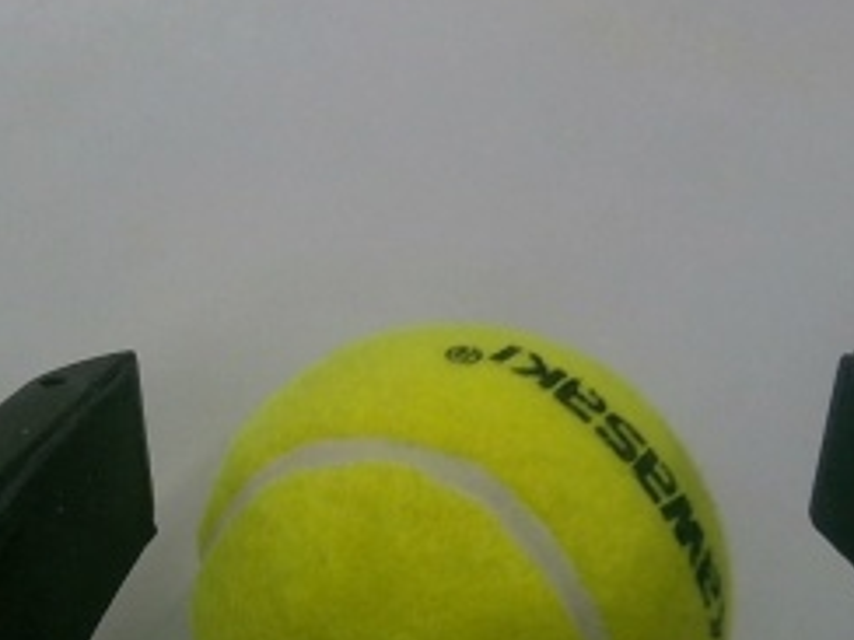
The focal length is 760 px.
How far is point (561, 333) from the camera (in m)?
0.161
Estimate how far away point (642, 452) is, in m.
0.079
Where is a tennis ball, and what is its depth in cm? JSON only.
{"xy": [456, 571], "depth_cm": 7.1}
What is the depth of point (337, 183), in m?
0.163
